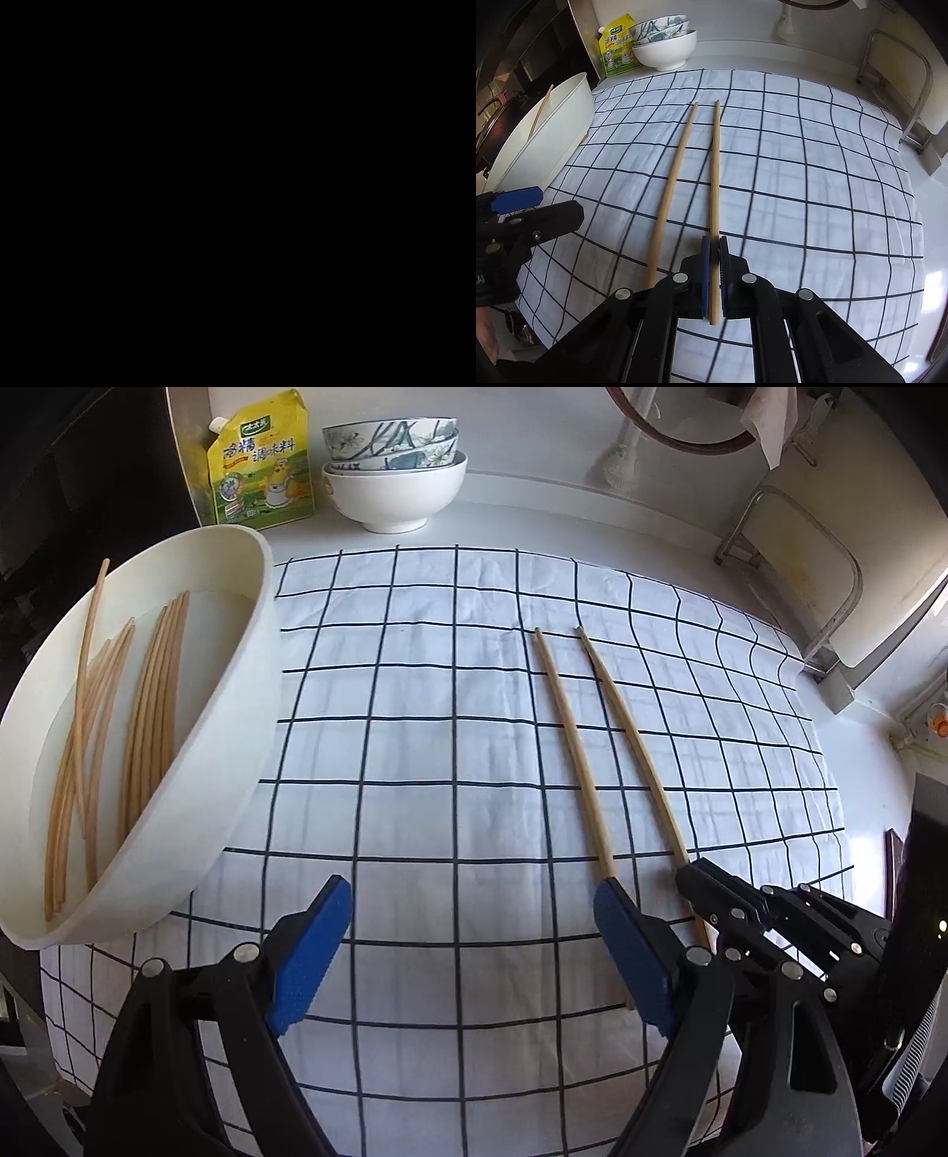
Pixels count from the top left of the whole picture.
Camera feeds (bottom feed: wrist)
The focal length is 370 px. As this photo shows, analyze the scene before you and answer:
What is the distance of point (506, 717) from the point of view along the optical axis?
0.20 meters

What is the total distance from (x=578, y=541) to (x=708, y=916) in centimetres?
36.9

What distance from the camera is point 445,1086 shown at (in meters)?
0.12

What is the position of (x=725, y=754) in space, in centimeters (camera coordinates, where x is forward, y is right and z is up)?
(21.3, 17.9, 2.1)

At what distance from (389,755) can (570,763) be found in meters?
0.10

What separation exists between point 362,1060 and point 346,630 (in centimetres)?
25.0

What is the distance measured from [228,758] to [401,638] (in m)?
0.14

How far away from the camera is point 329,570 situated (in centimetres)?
23.3

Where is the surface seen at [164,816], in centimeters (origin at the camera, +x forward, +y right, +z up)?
(8.7, -10.2, -1.0)

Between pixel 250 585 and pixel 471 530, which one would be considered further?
pixel 471 530

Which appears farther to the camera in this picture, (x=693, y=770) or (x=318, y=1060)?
(x=693, y=770)

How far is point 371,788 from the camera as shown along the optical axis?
0.18m

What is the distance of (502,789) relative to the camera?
0.602ft

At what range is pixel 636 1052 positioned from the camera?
13.3 centimetres

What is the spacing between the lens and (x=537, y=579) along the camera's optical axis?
9.65 inches

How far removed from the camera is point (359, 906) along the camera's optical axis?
0.15 meters

